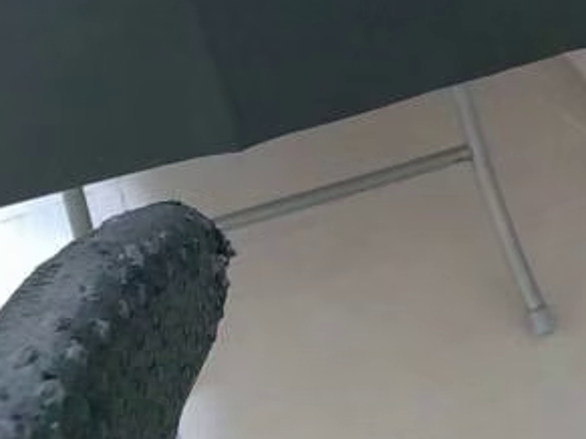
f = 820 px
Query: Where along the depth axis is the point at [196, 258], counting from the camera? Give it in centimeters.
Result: 9.3 centimeters
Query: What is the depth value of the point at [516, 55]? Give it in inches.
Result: 13.7 inches
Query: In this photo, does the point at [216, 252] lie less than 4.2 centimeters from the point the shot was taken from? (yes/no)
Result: no
